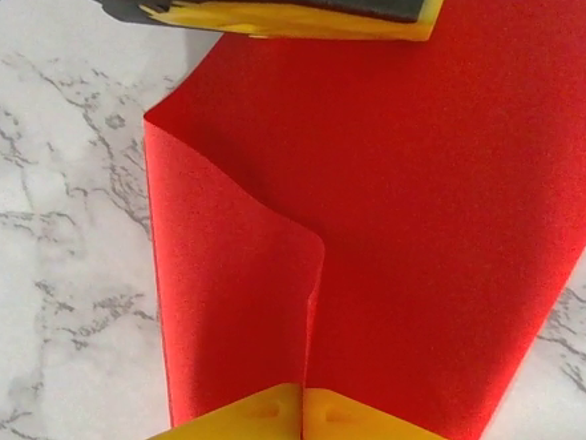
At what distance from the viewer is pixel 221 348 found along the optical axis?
102 mm

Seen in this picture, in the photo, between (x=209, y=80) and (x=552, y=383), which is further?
(x=209, y=80)

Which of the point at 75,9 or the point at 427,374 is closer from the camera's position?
the point at 427,374

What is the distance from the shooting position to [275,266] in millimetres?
105

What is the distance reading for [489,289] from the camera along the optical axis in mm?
94

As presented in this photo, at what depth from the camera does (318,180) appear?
0.353 feet

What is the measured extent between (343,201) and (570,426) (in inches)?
2.24

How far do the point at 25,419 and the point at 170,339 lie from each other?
3.8 centimetres

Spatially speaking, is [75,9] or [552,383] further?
[75,9]

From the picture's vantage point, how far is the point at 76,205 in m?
0.128

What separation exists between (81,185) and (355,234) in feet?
0.233

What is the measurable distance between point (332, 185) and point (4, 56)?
0.358 ft

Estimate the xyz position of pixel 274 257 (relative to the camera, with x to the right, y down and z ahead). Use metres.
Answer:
(-0.004, 0.007, 0.105)

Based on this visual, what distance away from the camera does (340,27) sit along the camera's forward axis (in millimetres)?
86

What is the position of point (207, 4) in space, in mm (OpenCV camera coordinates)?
(-12, -30, 73)

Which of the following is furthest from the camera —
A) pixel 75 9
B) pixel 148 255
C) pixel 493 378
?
pixel 75 9

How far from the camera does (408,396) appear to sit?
0.302 feet

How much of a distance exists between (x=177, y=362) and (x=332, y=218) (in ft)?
0.139

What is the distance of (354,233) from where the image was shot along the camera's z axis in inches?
4.04

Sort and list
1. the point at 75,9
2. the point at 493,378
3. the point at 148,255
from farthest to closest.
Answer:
1. the point at 75,9
2. the point at 148,255
3. the point at 493,378

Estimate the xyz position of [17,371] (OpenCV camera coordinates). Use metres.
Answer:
(-0.062, 0.034, 0.117)

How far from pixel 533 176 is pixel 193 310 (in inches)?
2.78

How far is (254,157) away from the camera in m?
0.113
